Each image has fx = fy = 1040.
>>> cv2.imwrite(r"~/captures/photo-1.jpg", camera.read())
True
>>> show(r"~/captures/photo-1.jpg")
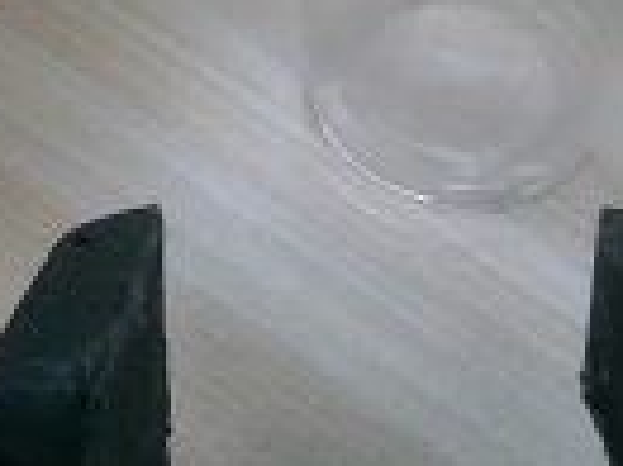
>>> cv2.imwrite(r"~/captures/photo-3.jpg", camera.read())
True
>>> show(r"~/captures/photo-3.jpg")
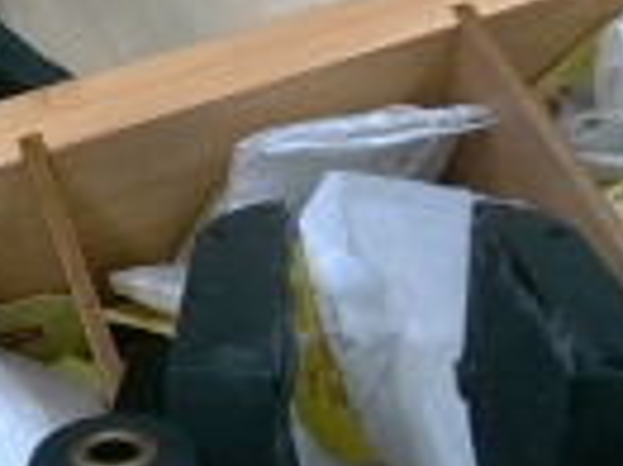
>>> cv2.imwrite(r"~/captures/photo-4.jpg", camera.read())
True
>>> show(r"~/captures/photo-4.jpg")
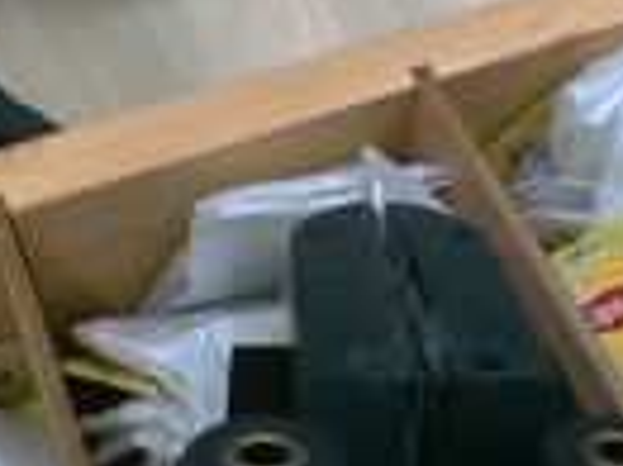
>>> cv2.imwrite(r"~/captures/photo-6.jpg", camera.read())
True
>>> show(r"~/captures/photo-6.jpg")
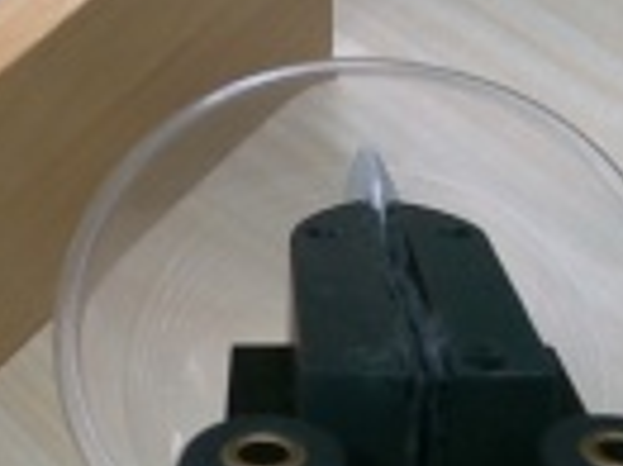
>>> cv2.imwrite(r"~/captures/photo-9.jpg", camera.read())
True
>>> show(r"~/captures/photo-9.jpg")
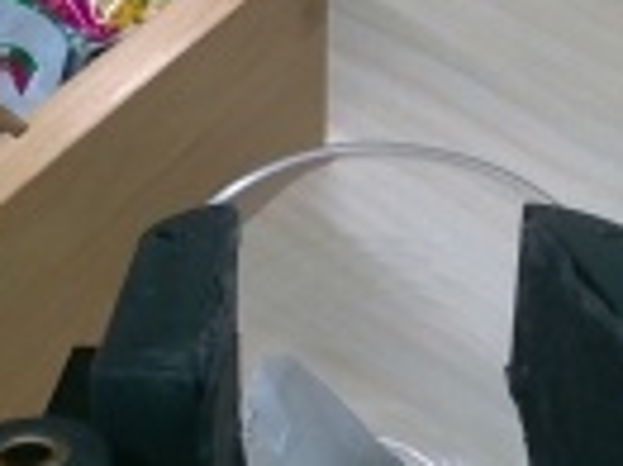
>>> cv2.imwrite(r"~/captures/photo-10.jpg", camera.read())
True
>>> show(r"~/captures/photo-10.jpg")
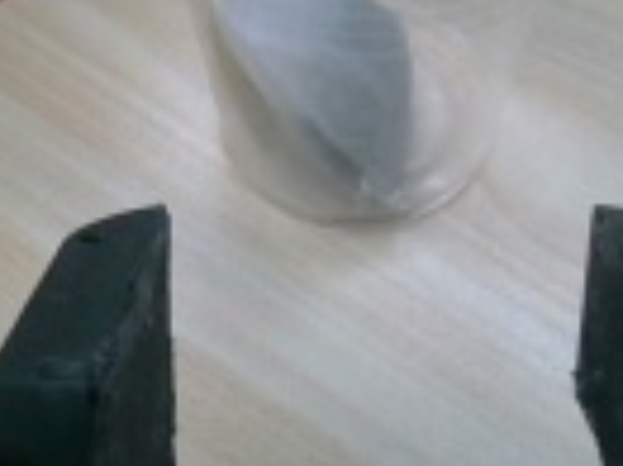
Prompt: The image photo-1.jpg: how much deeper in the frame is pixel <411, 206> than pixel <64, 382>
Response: 9.0 cm.

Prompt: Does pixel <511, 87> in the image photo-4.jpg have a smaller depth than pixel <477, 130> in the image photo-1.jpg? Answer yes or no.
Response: No.

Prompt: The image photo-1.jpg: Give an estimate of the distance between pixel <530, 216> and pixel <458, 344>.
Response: 2.5 cm.

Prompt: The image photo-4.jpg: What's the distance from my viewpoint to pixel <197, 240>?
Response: 15.8 cm.

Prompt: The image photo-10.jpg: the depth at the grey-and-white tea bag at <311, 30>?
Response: 13.3 cm.

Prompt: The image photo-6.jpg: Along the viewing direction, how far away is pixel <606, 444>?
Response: 7.5 cm.

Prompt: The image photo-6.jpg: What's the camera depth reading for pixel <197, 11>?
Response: 19.3 cm.

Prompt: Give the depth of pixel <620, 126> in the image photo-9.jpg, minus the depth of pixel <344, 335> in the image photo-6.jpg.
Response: 20.4 cm.

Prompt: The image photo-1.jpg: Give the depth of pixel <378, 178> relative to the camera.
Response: 16.0 cm.

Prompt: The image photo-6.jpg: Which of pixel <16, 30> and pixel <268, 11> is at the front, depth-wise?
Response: Pixel <16, 30>.

